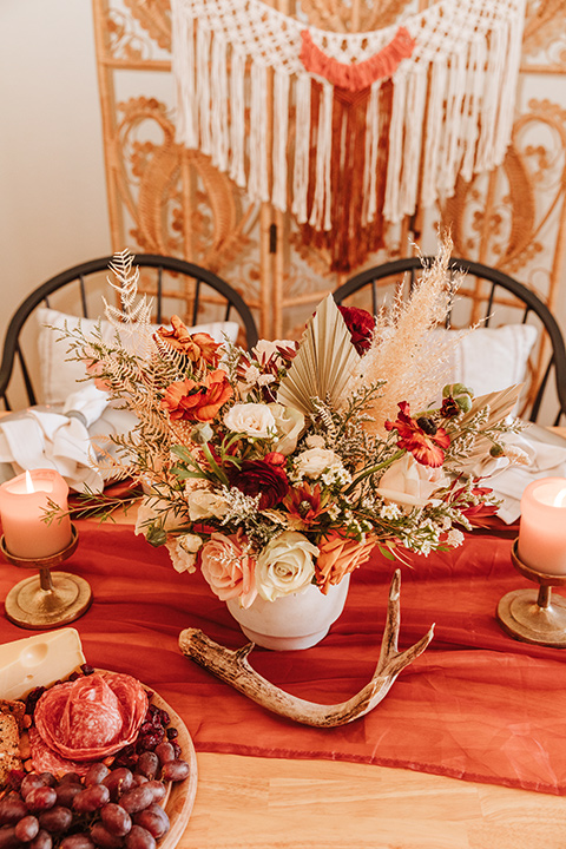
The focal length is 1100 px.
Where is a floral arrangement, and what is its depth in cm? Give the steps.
Pixel: (296, 440)
Edges: (116, 436), (501, 454)
Size in the image = √((501 − 116)² + (454 − 436)²) = 385 px
Real size ≈ 42.5 cm
Distance = focal length × real size / size in the image = 1100 × 42.5 / 385 = 121.4 cm
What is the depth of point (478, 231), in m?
2.372
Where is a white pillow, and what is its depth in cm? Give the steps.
Pixel: (73, 369)
Edges: (40, 357), (236, 322)
Size in the image = √((236 − 40)² + (357 − 322)²) = 199 px
Real size ≈ 35.7 cm
Distance = focal length × real size / size in the image = 1100 × 35.7 / 199 = 197.3 cm
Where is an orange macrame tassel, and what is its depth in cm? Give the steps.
Pixel: (349, 179)
Edges: (344, 271), (354, 94)
Size in the image = √((354 − 344)² + (271 − 94)²) = 177 px
Real size ≈ 36.3 cm
Distance = focal length × real size / size in the image = 1100 × 36.3 / 177 = 225.6 cm
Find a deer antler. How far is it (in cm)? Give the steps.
Pixel: (300, 706)
Edges: (191, 659), (427, 645)
Size in the image = √((427 − 191)² + (659 − 645)²) = 236 px
Real size ≈ 27.1 cm
Distance = focal length × real size / size in the image = 1100 × 27.1 / 236 = 126.3 cm
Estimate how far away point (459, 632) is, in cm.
136.2
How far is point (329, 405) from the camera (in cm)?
123.9
